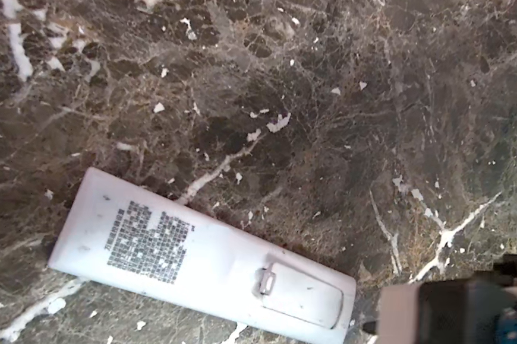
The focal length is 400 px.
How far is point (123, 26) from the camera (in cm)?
22.1
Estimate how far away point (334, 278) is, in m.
0.269
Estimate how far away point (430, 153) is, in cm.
36.1
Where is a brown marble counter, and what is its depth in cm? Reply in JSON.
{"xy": [309, 29], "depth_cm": 29.2}
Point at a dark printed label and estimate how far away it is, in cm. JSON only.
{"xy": [149, 241], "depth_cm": 20.7}
